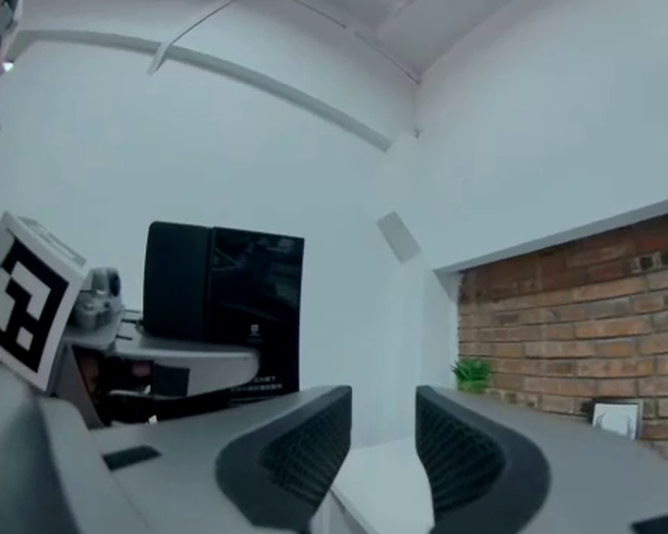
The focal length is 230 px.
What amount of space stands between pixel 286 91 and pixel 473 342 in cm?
146.7

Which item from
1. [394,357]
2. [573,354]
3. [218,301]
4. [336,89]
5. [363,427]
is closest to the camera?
[218,301]

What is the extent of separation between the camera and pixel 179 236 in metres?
0.152

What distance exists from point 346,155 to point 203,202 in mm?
684

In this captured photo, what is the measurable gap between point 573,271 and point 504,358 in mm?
395

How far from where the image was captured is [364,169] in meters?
1.099

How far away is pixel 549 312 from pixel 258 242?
851 mm

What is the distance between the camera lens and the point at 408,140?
112.0cm

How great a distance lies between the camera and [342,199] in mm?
1003

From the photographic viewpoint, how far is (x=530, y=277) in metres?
0.623

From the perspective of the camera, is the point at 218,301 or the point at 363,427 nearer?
the point at 218,301

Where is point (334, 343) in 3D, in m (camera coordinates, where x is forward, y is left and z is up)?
(0.827, 0.003, -0.287)

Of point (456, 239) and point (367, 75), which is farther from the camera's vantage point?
point (367, 75)

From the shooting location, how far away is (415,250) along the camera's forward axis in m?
0.944

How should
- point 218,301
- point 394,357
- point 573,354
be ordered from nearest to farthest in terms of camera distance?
point 218,301 → point 573,354 → point 394,357

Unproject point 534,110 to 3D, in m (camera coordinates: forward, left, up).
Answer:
(0.544, -0.713, 0.610)

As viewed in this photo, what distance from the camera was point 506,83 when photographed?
0.679 metres

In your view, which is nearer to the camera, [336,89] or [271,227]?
[271,227]

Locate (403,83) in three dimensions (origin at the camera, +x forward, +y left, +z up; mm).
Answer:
(1402, -465, 1405)

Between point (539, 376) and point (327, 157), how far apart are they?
4.059ft

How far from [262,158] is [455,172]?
0.841 metres

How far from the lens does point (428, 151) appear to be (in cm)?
112.2

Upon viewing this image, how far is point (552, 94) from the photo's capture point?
47.1 cm
